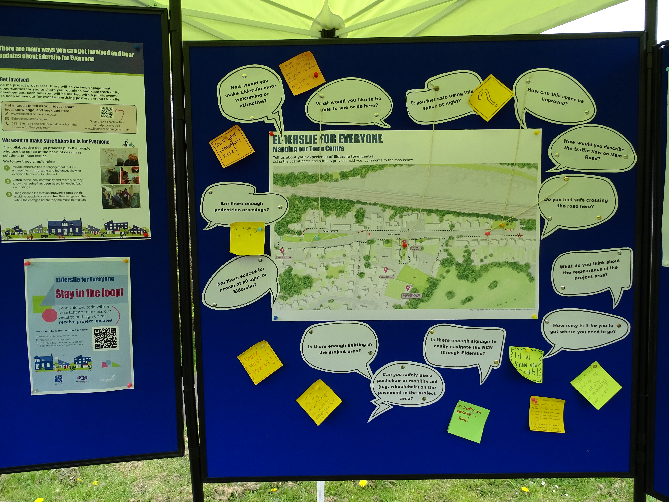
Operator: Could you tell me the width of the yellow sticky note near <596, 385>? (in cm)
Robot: I'd put it at 7.4 centimetres.
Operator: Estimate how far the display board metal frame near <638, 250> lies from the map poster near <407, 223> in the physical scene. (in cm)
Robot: I'd say 50.7 centimetres.
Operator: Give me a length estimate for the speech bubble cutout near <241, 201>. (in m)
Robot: Probably 0.189 metres.
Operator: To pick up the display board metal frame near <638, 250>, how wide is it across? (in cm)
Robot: 98.5 centimetres or so.
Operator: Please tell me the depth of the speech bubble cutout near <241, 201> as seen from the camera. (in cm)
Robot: The depth is 85.9 centimetres.
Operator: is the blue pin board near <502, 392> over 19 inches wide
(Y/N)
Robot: Y
